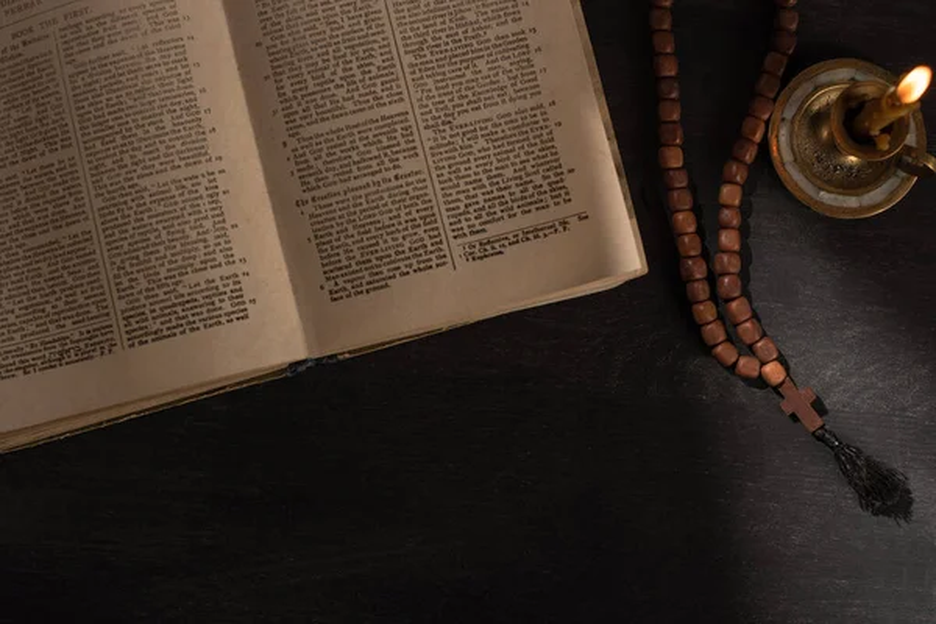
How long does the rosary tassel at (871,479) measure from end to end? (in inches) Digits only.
2.1
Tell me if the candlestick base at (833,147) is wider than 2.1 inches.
Yes
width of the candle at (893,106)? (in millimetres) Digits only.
11
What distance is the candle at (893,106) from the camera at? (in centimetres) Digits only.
49.3
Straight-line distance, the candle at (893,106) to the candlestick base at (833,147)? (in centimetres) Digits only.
3.6
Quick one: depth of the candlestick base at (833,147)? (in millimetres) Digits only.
524
